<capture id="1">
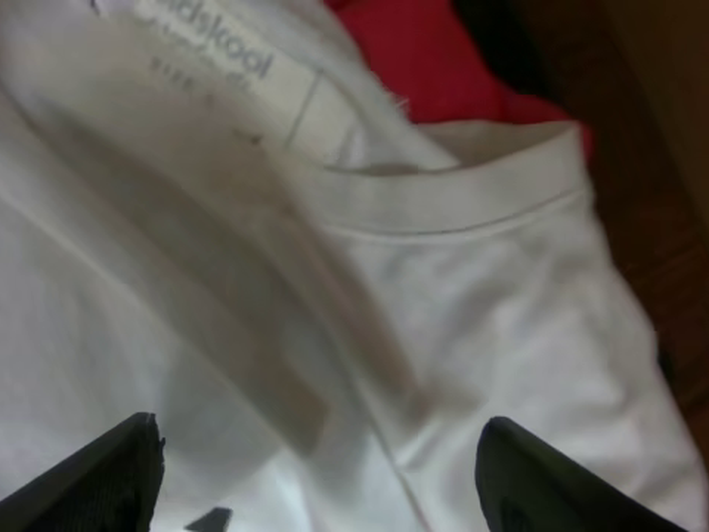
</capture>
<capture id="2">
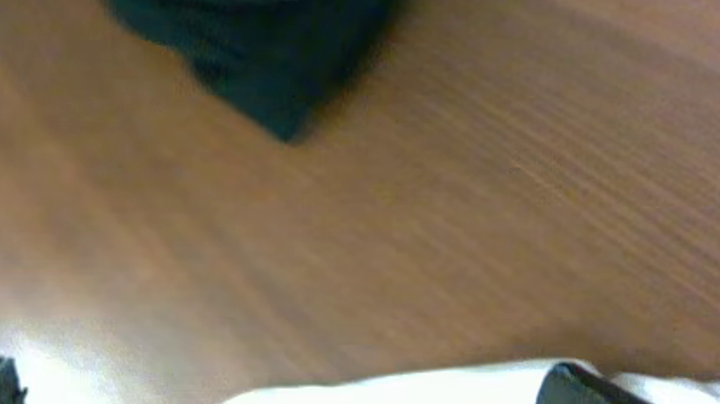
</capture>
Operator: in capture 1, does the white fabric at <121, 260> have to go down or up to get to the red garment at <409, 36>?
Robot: up
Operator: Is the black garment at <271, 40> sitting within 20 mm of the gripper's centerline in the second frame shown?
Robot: yes
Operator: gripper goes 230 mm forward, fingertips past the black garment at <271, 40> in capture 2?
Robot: no
